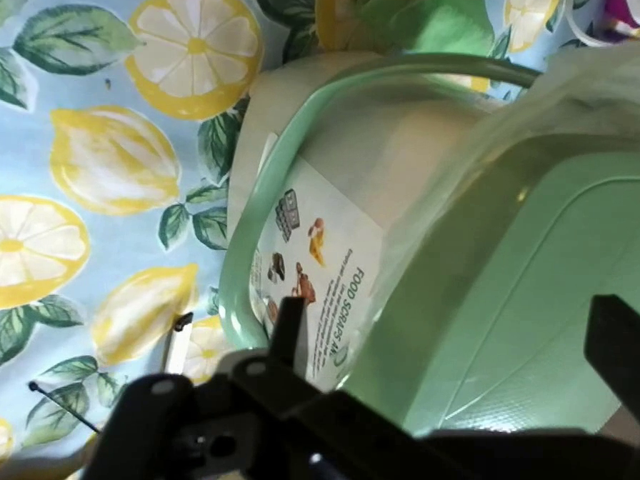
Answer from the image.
Along the camera's viewing axis, the green handle near (241, 268) is 296 millimeters out.
Looking through the camera, the surface at (495, 176) is about 174 millimeters away.
The z-distance from the camera to the lid near (576, 289) is 193 millimeters.
